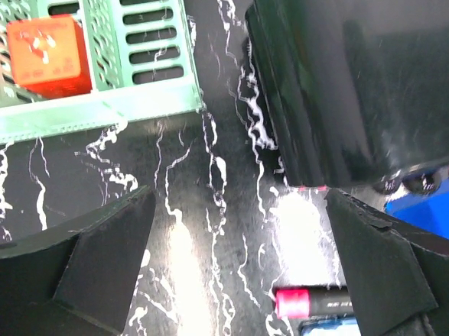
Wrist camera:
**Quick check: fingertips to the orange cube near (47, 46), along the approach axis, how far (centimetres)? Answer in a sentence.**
It's 16.8 cm.

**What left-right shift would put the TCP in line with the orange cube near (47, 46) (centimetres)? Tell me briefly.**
18.1 cm left, roughly.

